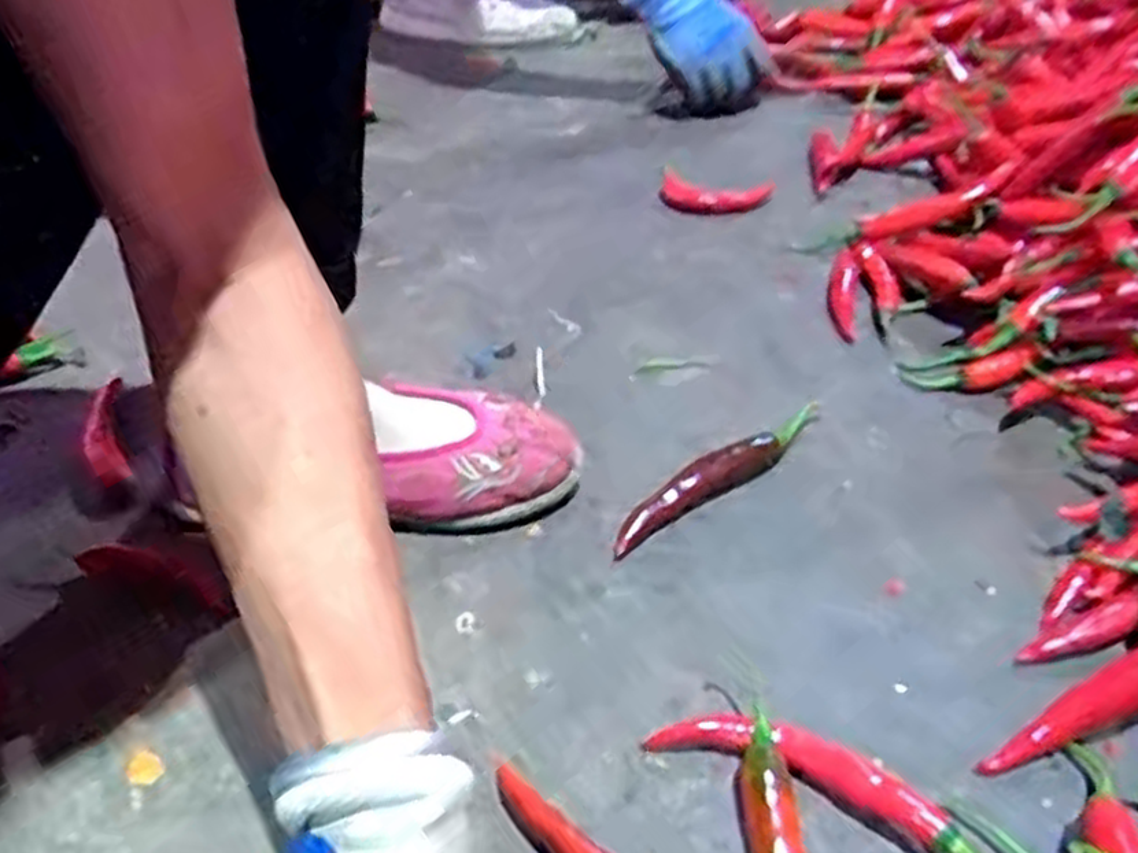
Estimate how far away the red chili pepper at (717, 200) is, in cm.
82.1
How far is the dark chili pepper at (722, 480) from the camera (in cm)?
55.7
